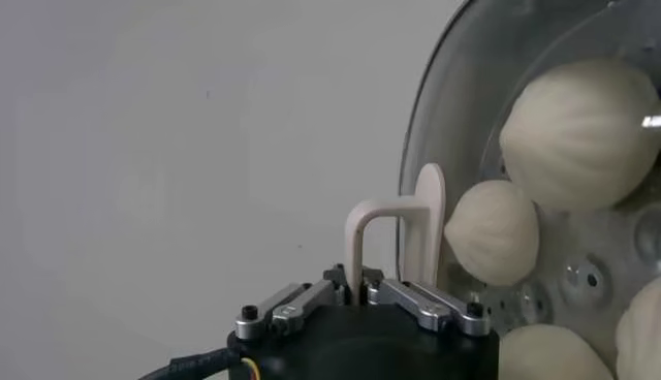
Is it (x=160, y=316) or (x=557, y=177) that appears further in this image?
(x=160, y=316)

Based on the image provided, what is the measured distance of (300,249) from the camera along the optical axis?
20.86 inches

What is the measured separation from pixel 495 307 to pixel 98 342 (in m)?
0.592

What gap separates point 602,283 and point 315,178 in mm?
381

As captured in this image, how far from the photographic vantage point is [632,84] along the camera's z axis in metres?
0.156

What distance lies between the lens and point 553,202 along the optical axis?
184mm

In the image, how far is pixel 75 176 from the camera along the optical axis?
49.7 centimetres

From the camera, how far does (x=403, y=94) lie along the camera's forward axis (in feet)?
1.652

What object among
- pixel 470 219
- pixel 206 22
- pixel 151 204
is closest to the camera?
pixel 470 219

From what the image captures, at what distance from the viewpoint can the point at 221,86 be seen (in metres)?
0.486

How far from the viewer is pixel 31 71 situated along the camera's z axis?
47.0 cm

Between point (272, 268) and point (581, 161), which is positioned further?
point (272, 268)

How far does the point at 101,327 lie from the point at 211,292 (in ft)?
0.612

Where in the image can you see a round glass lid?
[433, 115]

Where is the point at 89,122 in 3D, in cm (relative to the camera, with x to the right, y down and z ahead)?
(-35.3, -10.2, 48.5)

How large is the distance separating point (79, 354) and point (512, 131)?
0.688 meters

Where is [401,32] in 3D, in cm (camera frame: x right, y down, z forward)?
(9.8, -23.3, 49.0)

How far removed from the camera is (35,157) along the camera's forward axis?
49.0 cm
